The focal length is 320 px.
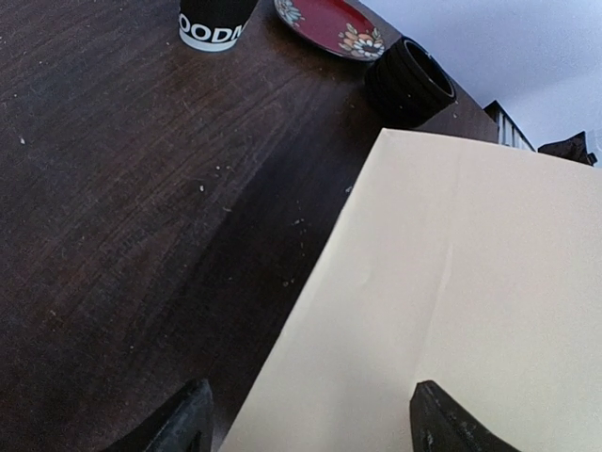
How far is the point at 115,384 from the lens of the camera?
0.150 meters

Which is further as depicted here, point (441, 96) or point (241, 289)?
point (441, 96)

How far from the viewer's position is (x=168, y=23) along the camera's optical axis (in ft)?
0.829

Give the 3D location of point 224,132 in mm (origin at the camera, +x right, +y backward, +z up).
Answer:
(-68, -238, 83)

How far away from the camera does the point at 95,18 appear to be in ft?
0.715

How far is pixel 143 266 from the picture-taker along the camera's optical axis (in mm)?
181

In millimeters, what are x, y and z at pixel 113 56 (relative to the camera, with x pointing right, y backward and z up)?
(-176, -216, 161)

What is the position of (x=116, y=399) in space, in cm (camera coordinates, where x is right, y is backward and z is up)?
(-11.5, -14.7, -9.7)

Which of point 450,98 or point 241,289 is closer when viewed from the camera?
point 241,289

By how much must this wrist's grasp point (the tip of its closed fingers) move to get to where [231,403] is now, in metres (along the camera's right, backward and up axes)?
(-0.050, -0.083, -0.052)

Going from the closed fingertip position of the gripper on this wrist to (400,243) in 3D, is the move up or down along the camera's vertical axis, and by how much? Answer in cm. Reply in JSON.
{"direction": "up", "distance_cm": 5.0}

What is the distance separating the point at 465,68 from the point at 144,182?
57.8 centimetres

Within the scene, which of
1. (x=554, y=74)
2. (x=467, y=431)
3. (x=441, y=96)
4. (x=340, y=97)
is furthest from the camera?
(x=554, y=74)

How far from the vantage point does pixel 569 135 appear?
1.557 feet

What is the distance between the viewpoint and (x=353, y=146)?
11.56 inches

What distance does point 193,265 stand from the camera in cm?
19.6

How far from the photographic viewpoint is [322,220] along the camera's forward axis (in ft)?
0.820

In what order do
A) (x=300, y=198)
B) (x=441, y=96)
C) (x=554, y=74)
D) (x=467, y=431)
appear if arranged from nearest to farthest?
(x=467, y=431)
(x=300, y=198)
(x=441, y=96)
(x=554, y=74)

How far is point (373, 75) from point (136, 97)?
23.7 centimetres

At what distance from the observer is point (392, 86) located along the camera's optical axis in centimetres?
29.3

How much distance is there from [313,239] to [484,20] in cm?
51.1

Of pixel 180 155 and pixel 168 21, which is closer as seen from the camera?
pixel 180 155

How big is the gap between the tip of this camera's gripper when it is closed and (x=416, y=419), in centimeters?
3.6

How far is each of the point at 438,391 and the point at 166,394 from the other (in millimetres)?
156

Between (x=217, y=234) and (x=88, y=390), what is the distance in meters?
0.134

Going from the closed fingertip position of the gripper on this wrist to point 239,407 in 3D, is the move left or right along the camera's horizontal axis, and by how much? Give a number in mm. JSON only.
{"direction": "left", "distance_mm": 45}

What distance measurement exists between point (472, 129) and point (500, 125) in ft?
0.443
